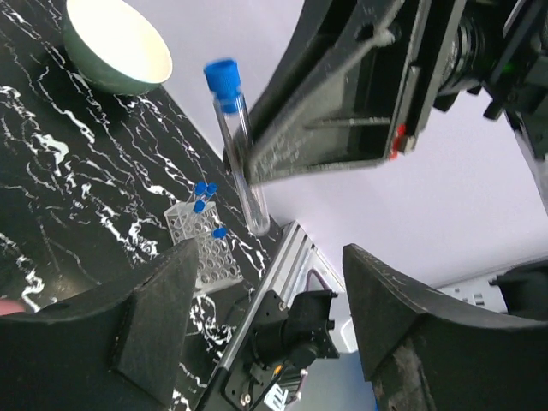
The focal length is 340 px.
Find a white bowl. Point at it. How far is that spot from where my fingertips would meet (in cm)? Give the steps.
Where the fingertips would meet: at (270, 252), depth: about 14.9 cm
White bowl: at (116, 42), depth: about 51.1 cm
Ahead = object depth - fingertip depth = 51.1 - 14.9 = 36.2 cm
Right of the fingertips: about -24.4 cm
Down from the fingertips: about -27.6 cm
Distance = sqrt(ahead^2 + right^2 + down^2) = sqrt(36.2^2 + (-24.4)^2 + (-27.6)^2) = 51.6 cm
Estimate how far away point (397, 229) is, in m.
0.720
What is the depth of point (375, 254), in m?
0.768
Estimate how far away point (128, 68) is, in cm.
51.4
